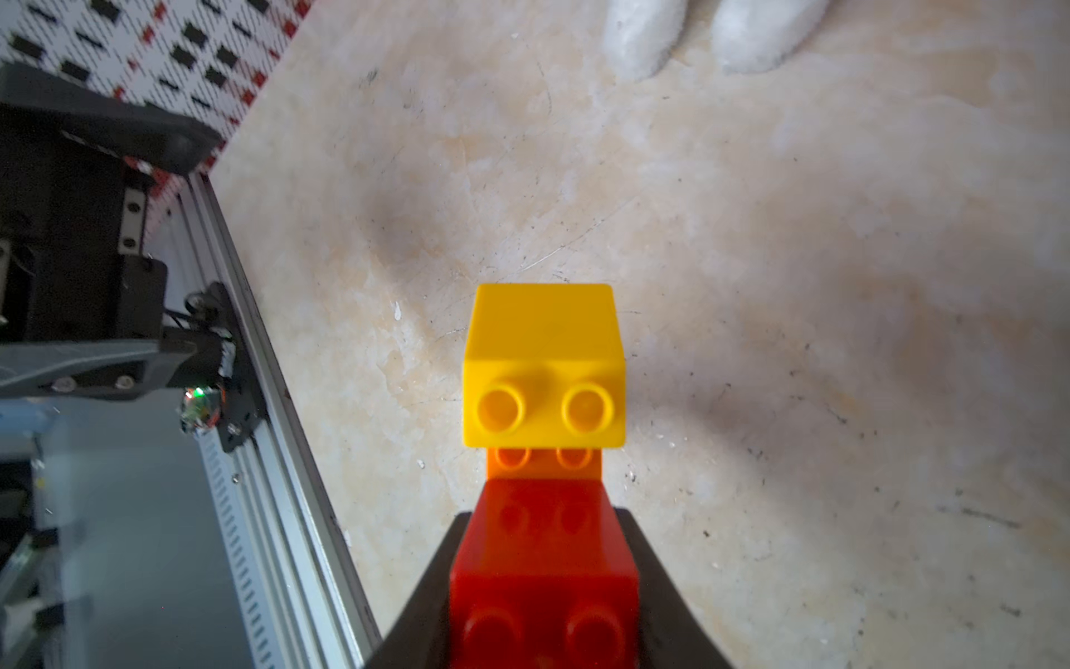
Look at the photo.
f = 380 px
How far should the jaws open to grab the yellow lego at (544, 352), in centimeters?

The yellow lego at (544, 352): about 3.2 cm.

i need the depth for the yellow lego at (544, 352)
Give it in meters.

Around 0.076 m.

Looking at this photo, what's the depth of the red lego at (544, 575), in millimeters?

61 mm from the camera.

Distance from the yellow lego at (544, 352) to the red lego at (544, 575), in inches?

Best guess: 1.4 in.

